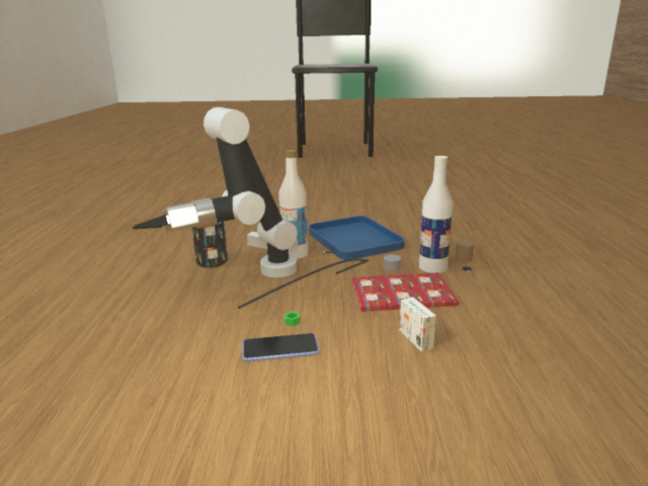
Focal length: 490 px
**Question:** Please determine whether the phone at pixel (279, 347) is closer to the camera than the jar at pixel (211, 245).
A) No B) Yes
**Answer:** B

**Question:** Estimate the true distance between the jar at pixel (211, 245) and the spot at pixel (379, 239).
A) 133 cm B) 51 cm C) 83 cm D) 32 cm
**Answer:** B

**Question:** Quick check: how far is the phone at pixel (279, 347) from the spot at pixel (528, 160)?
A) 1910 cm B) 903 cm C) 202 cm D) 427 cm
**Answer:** C

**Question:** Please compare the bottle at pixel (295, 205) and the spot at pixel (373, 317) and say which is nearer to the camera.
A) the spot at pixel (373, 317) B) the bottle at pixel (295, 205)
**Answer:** A

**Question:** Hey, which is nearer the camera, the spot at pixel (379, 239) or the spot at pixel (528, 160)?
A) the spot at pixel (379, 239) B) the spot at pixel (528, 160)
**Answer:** A

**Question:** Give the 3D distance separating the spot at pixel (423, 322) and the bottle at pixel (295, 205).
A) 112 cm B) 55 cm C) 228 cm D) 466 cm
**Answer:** B

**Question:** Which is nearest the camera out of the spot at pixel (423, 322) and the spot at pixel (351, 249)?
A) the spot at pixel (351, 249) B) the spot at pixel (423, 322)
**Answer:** B

